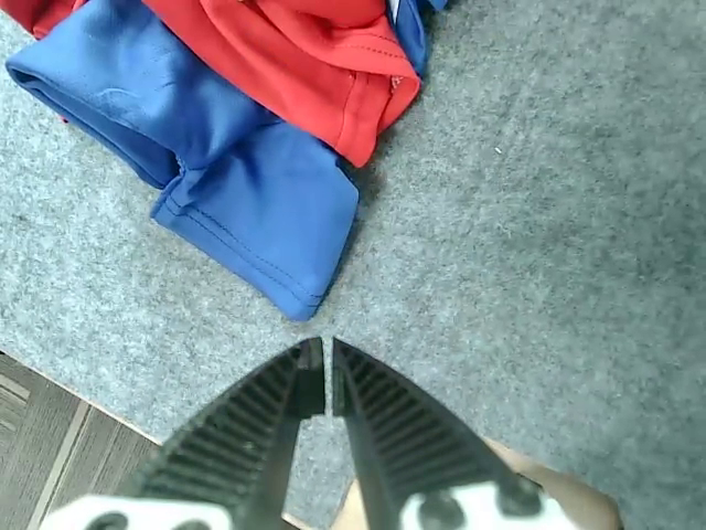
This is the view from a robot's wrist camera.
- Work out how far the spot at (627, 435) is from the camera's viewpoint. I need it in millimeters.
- Somewhere near 232 millimeters.
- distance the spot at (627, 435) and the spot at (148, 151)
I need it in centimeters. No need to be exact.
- Best guess: 25 centimeters.
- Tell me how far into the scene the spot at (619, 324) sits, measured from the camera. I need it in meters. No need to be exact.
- Close to 0.23 meters.
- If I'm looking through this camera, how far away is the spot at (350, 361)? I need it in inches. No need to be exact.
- Around 5 inches.
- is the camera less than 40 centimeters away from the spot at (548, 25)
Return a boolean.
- True
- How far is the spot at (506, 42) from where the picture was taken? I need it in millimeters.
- 229 millimeters or so.
